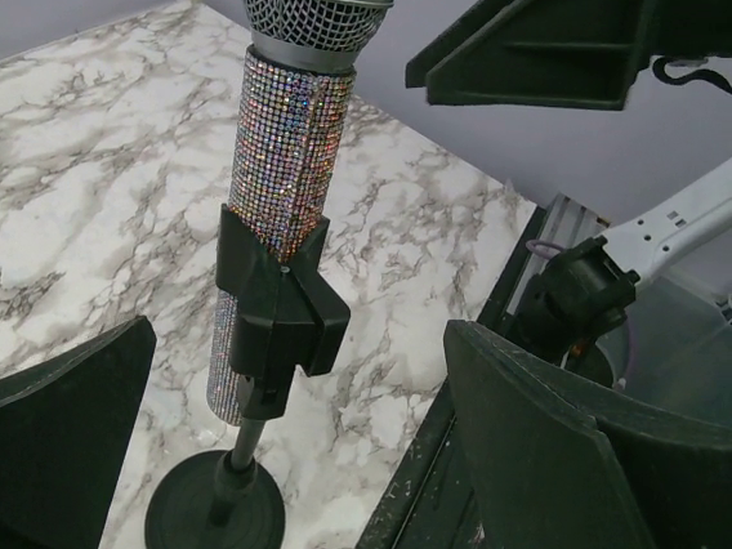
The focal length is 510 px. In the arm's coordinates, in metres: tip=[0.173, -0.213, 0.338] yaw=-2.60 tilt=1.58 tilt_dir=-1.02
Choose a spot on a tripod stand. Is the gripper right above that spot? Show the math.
Tripod stand: at (214, 521)
Spot straight below the gripper: (287, 368)
Offset right in the picture ≈ -0.001 m
Offset up in the picture ≈ 0.022 m (measured parallel to the ground, though from here the point appears below the landing spot)
Picture right, in the arm's axes = (cos(yaw), sin(yaw)) = (cos(-2.60), sin(-2.60)) = (-0.857, -0.516)
Picture up, in the arm's axes = (-sin(yaw), cos(yaw)) = (0.516, -0.857)
Move = offset right × picture right + offset up × picture up = -0.001 × (-0.857, -0.516) + 0.022 × (0.516, -0.857) = (0.012, -0.018) m
Target = tip + move = (0.173, -0.213) + (0.012, -0.018) = (0.185, -0.231) m
Length of the move = √(0.012² + (-0.018)²) = 0.022 m
Lined up (within 0.02 m)? 0.022 ≥ 0.02, so no
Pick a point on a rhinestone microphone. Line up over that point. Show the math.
Rhinestone microphone: at (315, 7)
Spot straight below the gripper: (287, 368)
Offset right in the picture ≈ -0.013 m (measured parallel to the ground, though from here the point appears right of the landing spot)
Offset up in the picture ≈ 0.068 m
Picture right, in the arm's axes = (cos(yaw), sin(yaw)) = (cos(-2.60), sin(-2.60)) = (-0.857, -0.516)
Picture up, in the arm's axes = (-sin(yaw), cos(yaw)) = (0.516, -0.857)
Move = offset right × picture right + offset up × picture up = -0.013 × (-0.857, -0.516) + 0.068 × (0.516, -0.857) = (0.046, -0.052) m
Target = tip + move = (0.173, -0.213) + (0.046, -0.052) = (0.219, -0.265) m
Length of the move = √(0.046² + (-0.052)²) = 0.069 m
Lined up already (within 0.02 m)? 0.069 ≥ 0.02, so no
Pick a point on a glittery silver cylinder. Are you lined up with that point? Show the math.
Glittery silver cylinder: at (291, 110)
Spot straight below the gripper: (287, 368)
Offset right in the picture ≈ -0.012 m
Offset up in the picture ≈ 0.065 m
Picture right, in the arm's axes = (cos(yaw), sin(yaw)) = (cos(-2.60), sin(-2.60)) = (-0.857, -0.516)
Picture up, in the arm's axes = (-sin(yaw), cos(yaw)) = (0.516, -0.857)
Move = offset right × picture right + offset up × picture up = -0.012 × (-0.857, -0.516) + 0.065 × (0.516, -0.857) = (0.044, -0.050) m
Target = tip + move = (0.173, -0.213) + (0.044, -0.050) = (0.217, -0.263) m
Length of the move = √(0.044² + (-0.050)²) = 0.067 m
Lined up (within 0.02 m)? 0.067 ≥ 0.02, so no
